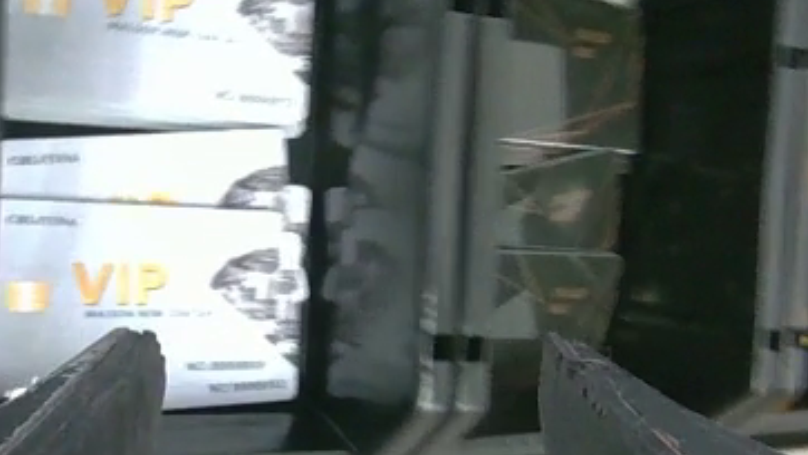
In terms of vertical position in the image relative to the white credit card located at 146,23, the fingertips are further down.
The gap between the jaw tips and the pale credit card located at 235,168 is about 0.13 metres.
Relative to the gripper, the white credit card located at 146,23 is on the left.
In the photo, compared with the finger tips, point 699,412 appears lower.
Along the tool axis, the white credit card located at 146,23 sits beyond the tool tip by 0.12 metres.
